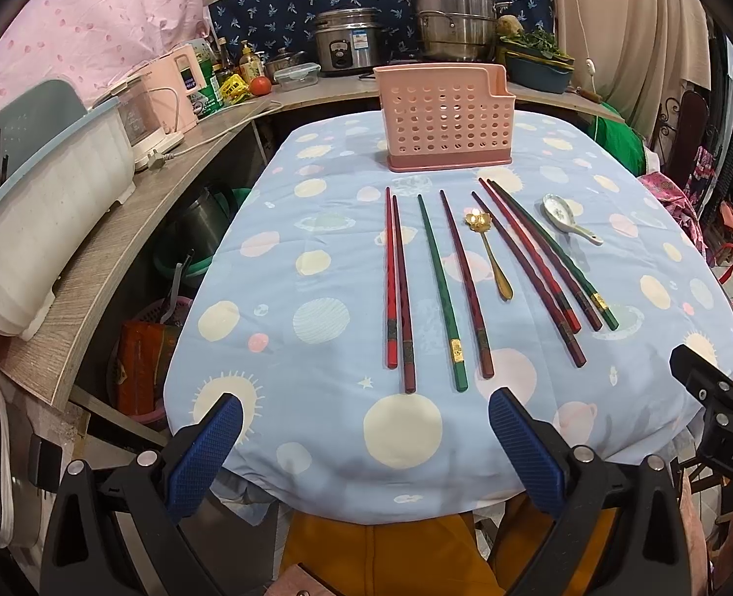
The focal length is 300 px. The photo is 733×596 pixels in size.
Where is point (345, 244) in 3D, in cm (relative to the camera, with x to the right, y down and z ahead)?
(-2.1, -5.5, 30.6)

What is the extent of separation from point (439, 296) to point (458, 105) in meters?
0.258

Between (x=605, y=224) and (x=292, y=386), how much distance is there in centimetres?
38.9

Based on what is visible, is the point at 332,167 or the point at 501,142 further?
the point at 332,167

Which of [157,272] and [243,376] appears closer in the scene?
[243,376]

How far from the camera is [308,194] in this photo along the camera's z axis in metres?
0.382

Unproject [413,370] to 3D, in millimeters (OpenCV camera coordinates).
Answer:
(34, 51, 207)

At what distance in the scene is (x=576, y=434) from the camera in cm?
15.6

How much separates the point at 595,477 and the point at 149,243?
862mm

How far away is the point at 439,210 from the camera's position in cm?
32.4

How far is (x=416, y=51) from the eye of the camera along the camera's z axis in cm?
96.1

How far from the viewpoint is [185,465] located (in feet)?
0.205

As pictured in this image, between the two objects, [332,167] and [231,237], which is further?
[332,167]

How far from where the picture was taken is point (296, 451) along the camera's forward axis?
0.186 metres

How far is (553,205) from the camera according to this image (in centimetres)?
30.3

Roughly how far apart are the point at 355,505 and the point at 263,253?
264 millimetres

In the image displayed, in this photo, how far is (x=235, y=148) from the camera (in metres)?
0.700

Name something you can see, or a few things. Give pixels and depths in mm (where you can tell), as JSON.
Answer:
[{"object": "pink appliance", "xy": [176, 96]}, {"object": "pink perforated utensil holder", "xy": [444, 124], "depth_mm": 334}, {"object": "wooden counter", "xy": [98, 279]}, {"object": "blue spotted tablecloth", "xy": [313, 358], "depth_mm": 228}, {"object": "white ceramic spoon", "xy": [565, 218], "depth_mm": 287}, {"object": "gold flower-headed spoon", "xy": [490, 253], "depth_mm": 273}]
